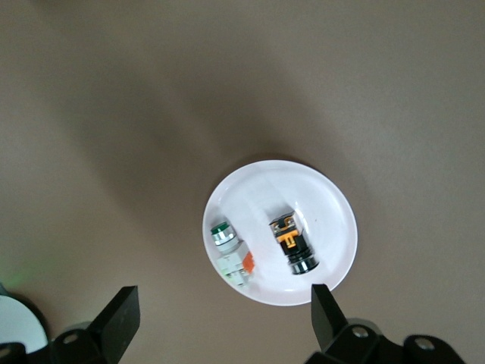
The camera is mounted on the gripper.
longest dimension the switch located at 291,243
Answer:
0.07 metres.
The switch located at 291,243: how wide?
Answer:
0.03 metres.
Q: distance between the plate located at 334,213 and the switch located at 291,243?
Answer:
0.06 metres.
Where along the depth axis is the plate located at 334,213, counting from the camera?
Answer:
0.34 metres.
